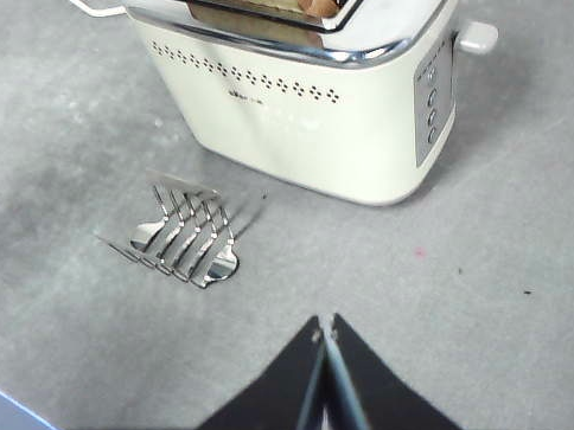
point column 573, row 400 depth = 35.8 cm
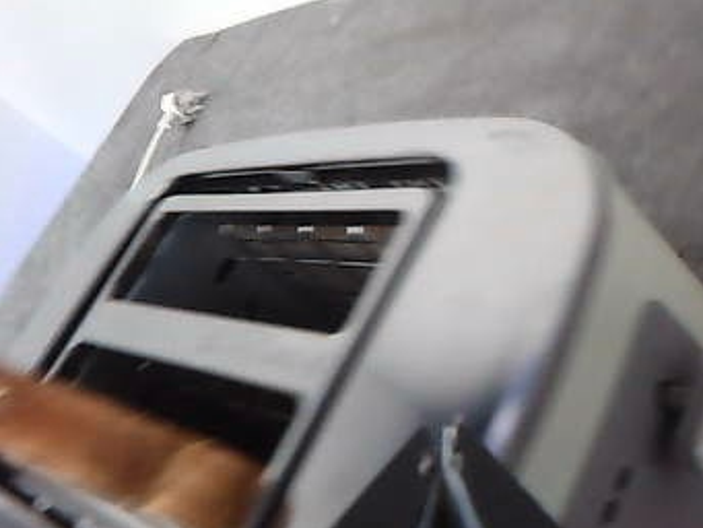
point column 454, row 450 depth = 11.9 cm
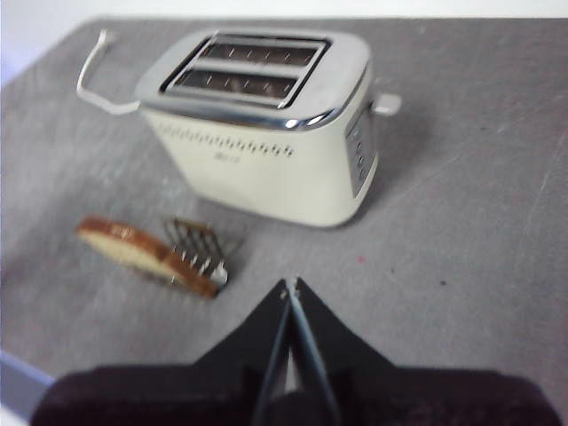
point column 462, row 319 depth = 40.0 cm
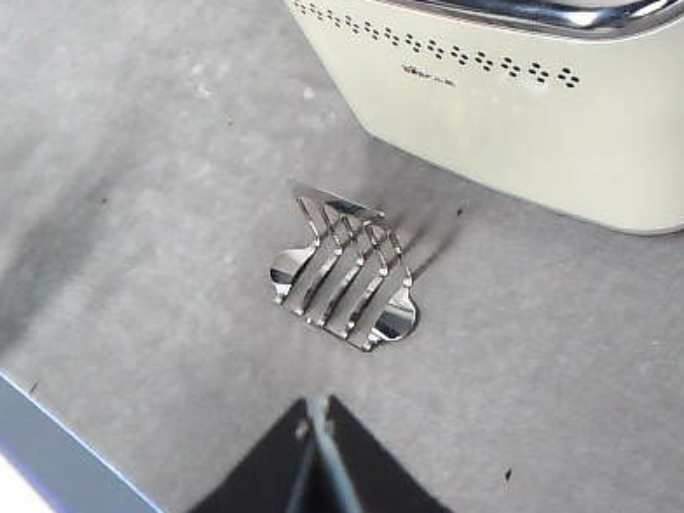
point column 102, row 53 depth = 73.4 cm
